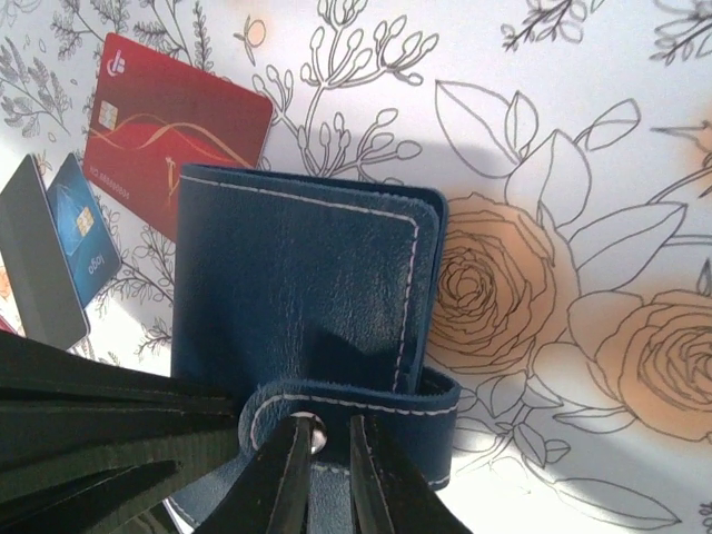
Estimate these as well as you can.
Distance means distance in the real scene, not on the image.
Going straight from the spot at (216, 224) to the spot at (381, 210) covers 1.9 inches.
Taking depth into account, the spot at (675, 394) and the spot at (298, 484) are 2.7 inches apart.
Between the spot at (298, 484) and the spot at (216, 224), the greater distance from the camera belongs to the spot at (216, 224).
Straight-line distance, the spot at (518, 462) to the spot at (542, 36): 3.4 inches.
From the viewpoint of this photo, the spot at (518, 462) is 4.0 inches away.
